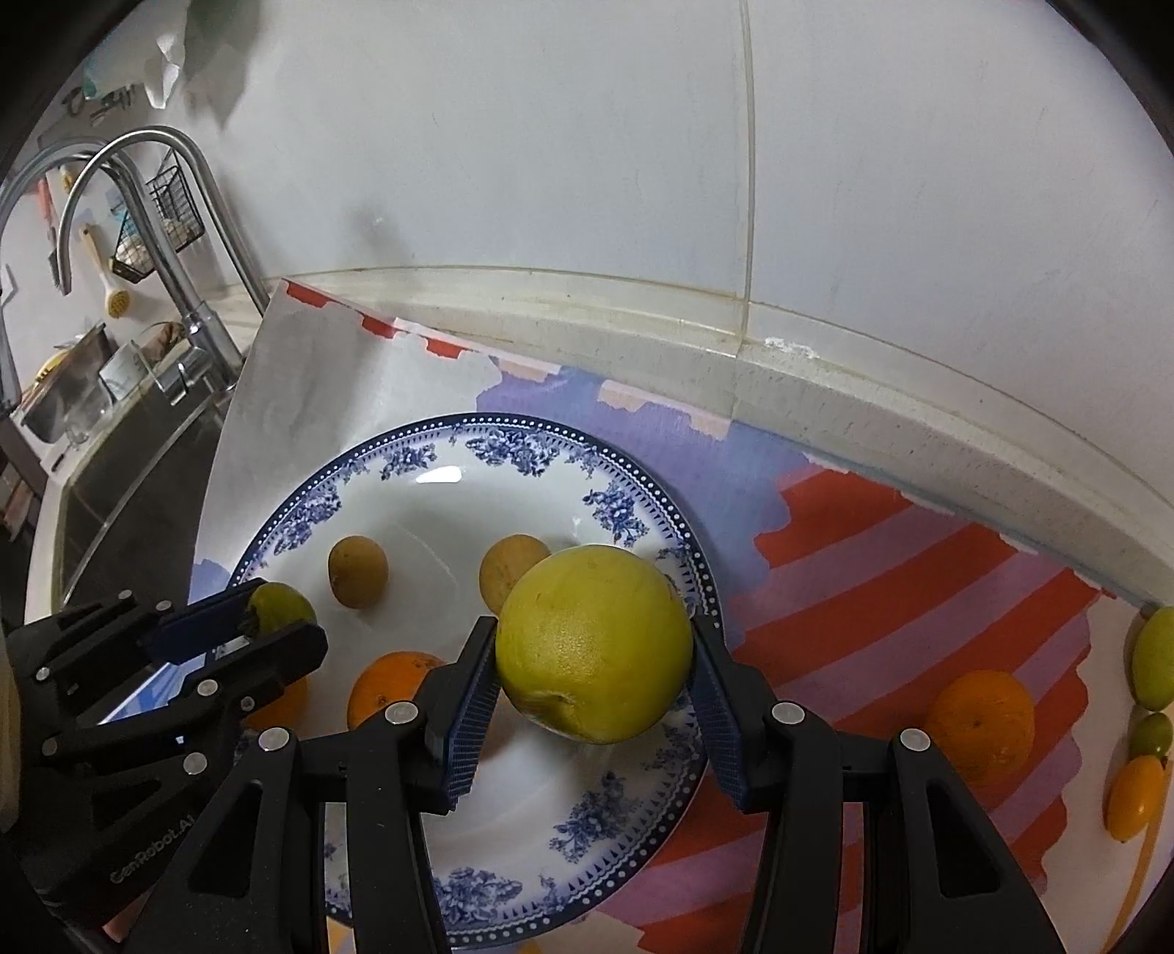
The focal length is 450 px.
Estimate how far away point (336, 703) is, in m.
0.14
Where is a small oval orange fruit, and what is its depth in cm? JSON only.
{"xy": [393, 677], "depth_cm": 11.2}
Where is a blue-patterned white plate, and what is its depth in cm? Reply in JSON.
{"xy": [556, 823], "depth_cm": 10.7}
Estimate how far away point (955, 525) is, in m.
0.14
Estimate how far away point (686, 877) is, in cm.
9.8
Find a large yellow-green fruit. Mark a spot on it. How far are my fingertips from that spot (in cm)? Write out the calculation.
Where the fingertips would meet: pixel (597, 630), depth ≈ 12.9 cm
Large yellow-green fruit: pixel (593, 630), depth ≈ 8.8 cm
Forward = object depth - fingertip depth = 8.8 - 12.9 = -4.1 cm
Right of the fingertips ≈ -0.1 cm
Down from the fingertips ≈ -1.2 cm
Straight-line distance = sqrt(forward^2 + right^2 + down^2) = sqrt((-4.1)^2 + (-0.1)^2 + (-1.2)^2) = 4.3 cm
